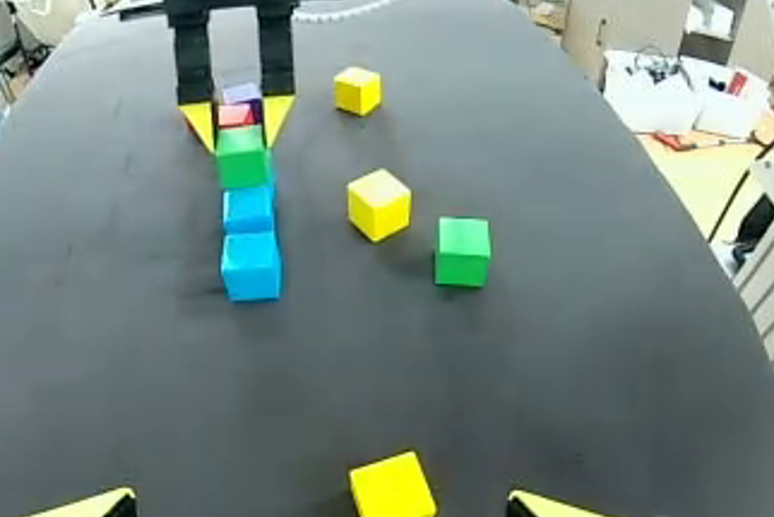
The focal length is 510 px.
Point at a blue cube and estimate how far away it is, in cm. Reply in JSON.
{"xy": [251, 256], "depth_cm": 29.1}
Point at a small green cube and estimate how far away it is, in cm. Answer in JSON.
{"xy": [465, 253], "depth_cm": 28.0}
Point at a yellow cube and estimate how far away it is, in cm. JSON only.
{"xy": [395, 501], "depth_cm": 20.4}
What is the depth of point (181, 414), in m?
0.267
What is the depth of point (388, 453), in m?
0.246
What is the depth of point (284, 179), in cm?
37.6
